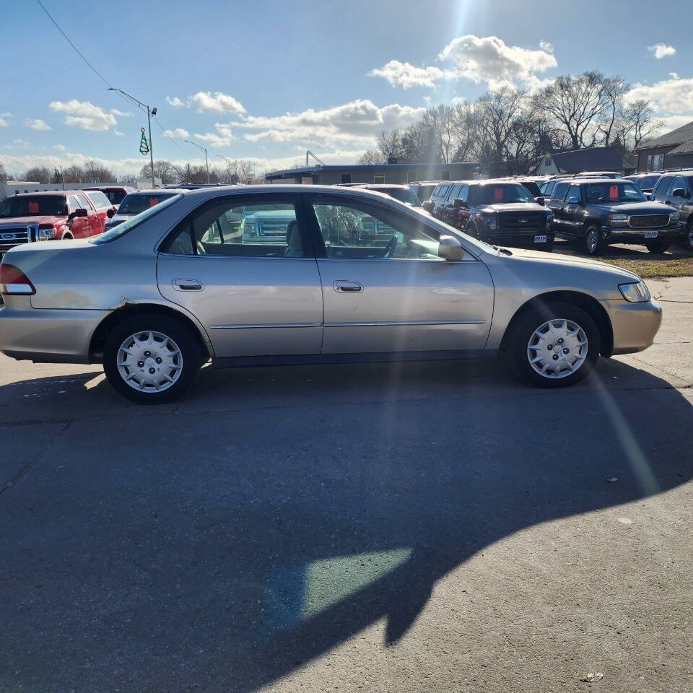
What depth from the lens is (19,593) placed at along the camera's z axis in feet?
9.12

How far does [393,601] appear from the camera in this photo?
2.71 m

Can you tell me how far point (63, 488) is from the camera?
12.4 feet

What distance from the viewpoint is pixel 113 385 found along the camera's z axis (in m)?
5.07

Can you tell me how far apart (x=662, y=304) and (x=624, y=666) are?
25.6 ft

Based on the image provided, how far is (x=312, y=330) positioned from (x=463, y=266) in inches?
53.1

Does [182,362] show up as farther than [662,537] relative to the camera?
Yes

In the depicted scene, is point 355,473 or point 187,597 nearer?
point 187,597

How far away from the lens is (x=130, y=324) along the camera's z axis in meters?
4.95

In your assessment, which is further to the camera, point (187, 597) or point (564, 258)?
point (564, 258)

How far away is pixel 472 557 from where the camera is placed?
3.01 metres

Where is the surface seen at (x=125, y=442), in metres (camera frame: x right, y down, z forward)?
(-1.56, 0.68, 4.43)

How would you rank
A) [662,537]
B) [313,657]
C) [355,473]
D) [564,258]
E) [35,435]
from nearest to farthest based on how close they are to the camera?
[313,657]
[662,537]
[355,473]
[35,435]
[564,258]

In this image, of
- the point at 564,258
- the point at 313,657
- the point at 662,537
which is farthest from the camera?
the point at 564,258

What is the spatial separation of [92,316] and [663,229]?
14.3 meters

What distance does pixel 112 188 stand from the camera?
27094mm

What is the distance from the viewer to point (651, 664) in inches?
92.2

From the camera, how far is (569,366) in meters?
5.39

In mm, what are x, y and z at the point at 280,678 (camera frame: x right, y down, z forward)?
(-240, 1210, 2293)

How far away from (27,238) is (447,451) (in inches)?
504

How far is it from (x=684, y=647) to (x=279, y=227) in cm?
400

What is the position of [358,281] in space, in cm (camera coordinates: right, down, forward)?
(10, -52, 503)

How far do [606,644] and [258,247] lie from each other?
3839 millimetres
